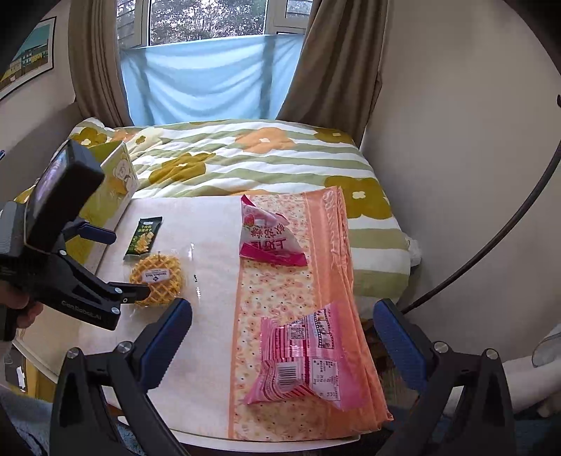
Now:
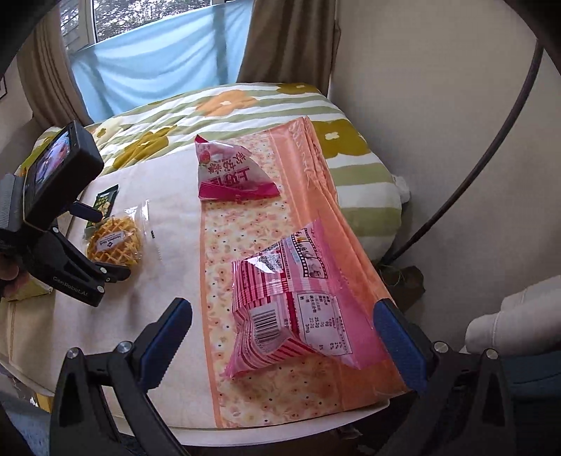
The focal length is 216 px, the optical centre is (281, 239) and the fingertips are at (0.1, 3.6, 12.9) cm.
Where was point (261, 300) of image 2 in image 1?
[287, 358]
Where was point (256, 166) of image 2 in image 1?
[291, 236]
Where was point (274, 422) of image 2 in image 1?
[273, 439]
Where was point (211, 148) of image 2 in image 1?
[255, 212]
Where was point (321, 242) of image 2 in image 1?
[334, 321]
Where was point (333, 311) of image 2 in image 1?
[333, 372]
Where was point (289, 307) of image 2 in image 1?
[305, 366]
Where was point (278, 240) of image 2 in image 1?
[301, 309]
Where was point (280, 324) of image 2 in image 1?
[298, 376]
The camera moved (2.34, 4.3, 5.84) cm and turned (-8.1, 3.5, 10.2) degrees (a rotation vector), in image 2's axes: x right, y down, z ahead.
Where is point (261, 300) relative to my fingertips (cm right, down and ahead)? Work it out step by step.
Same point in image 1: (287, 358)
Lens distortion: too large to triangulate
Depth ≈ 12.6 cm
Right of the camera = (x − centre x) × depth ÷ focal length = (261 − 281) × 12.6 ÷ 216 = -1.2 cm
Down from the camera = (y − centre y) × depth ÷ focal length = (300 − 239) × 12.6 ÷ 216 = 3.6 cm
From the fingertips = (right, down, depth) − fingertips = (-1.2, 3.6, 12.6) − (0.1, 3.6, 12.9) = (-1.3, 0.0, -0.3) cm
If I closed now, would that point be between the fingertips? yes
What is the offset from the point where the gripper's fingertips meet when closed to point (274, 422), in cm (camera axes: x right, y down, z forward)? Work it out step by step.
Same point in image 1: (273, 439)
Lens distortion: too large to triangulate
Depth ≈ 13.2 cm
Right of the camera ≈ -0.6 cm
Down from the camera ≈ 15.2 cm
From the fingertips = (right, down, depth) − fingertips = (-0.6, 15.2, 13.2) − (0.1, 3.6, 12.9) = (-0.7, 11.6, 0.3) cm
If I closed now, would that point be between the fingertips? no
